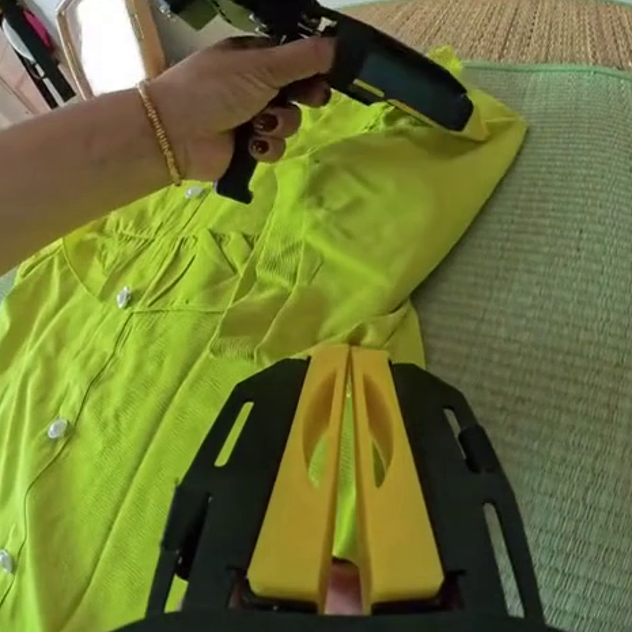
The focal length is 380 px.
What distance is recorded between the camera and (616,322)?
0.150 meters

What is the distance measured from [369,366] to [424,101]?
0.545 ft

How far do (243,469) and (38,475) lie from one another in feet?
0.906

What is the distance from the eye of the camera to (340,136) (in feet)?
1.071

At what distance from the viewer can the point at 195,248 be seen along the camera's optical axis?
309 mm

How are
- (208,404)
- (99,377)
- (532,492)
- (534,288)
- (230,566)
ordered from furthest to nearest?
1. (99,377)
2. (208,404)
3. (534,288)
4. (532,492)
5. (230,566)

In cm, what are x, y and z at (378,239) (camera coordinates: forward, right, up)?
(21.4, 3.5, 4.4)

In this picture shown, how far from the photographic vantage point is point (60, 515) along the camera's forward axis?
214 millimetres

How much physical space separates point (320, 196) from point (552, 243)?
0.148m

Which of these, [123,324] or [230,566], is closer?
[230,566]

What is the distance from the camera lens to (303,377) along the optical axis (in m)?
0.104

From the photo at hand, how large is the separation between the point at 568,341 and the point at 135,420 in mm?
264

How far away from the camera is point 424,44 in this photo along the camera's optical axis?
38.8 cm

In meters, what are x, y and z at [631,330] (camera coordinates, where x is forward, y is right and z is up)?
(0.145, 0.152, -0.003)

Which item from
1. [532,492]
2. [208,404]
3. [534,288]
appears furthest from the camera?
[208,404]

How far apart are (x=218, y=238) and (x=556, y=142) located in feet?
0.870

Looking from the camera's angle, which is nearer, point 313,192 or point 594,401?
point 594,401

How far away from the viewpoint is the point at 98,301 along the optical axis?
1.121ft

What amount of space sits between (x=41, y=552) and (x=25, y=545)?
3.7 cm

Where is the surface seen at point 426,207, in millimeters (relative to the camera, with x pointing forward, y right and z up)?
(213, 63, 64)

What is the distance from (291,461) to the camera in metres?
0.078

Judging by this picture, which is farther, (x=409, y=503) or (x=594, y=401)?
(x=594, y=401)

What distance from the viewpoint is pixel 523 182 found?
0.218m
